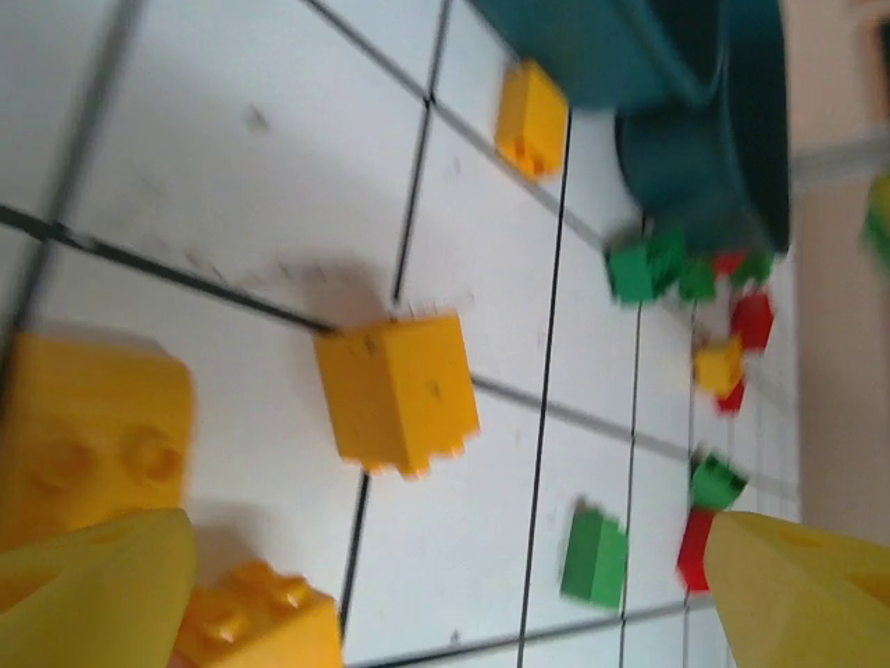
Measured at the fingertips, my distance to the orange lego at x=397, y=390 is 59 millimeters.
